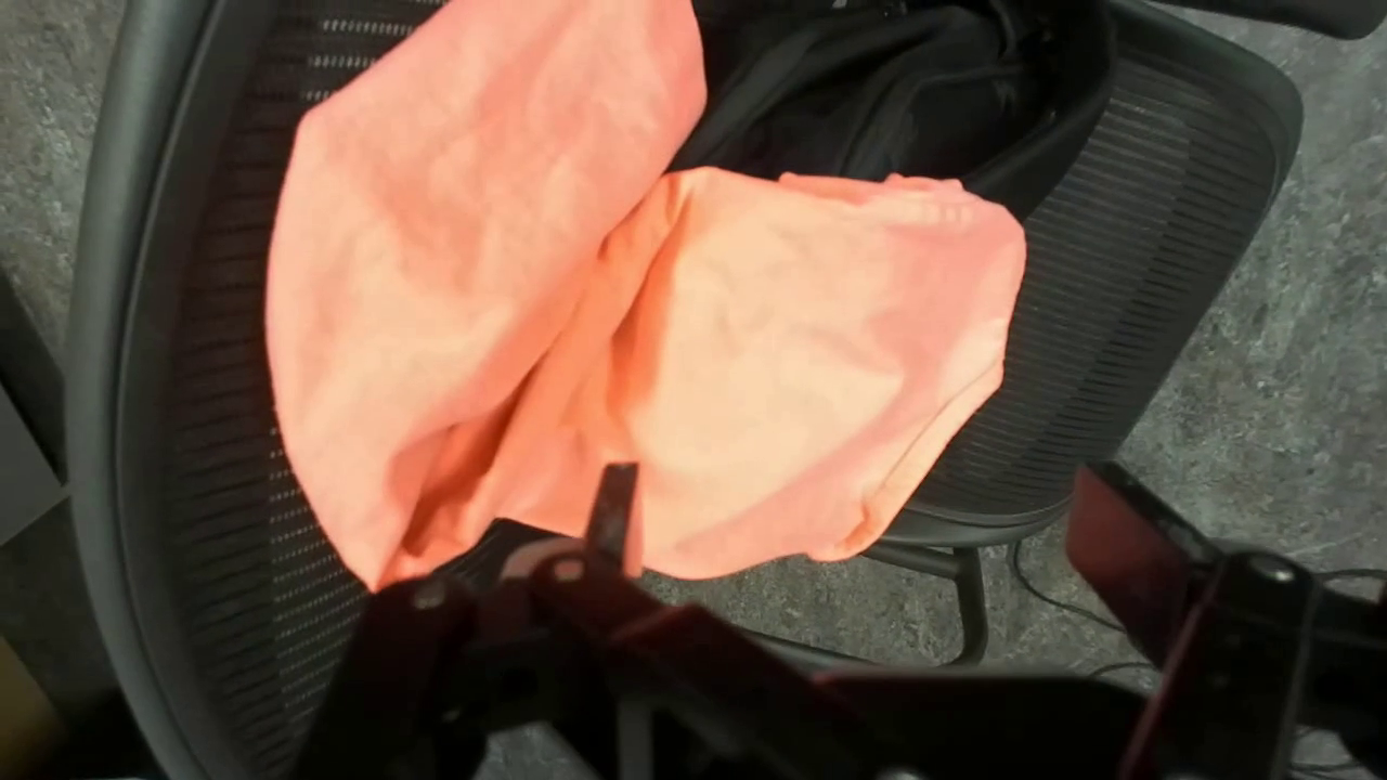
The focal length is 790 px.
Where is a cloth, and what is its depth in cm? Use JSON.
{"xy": [556, 312], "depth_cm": 25.4}
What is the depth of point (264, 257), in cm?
23.4
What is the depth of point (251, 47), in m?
0.197
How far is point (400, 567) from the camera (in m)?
0.239
